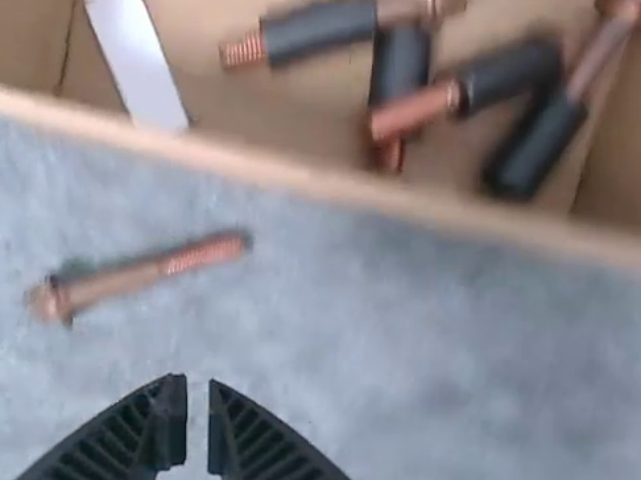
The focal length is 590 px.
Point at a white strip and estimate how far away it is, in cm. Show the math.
Position in the image: (133, 53)
Edges: (112, 73), (163, 52)
Size in pixels = √((163 - 112)² + (73 - 52)²) = 55 px
Real size ≈ 1.8 cm
Distance from the camera = focal length × real size / size in pixels = 590 × 1.8 / 55 = 19.3 cm
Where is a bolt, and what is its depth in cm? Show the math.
Position in the image: (139, 274)
Edges: (29, 308), (241, 255)
Size in pixels = √((241 - 29)² + (308 - 255)²) = 219 px
Real size ≈ 7.4 cm
Distance from the camera = focal length × real size / size in pixels = 590 × 7.4 / 219 = 19.9 cm
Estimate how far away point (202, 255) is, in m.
0.20
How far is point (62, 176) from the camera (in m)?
0.20
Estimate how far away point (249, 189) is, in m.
0.21
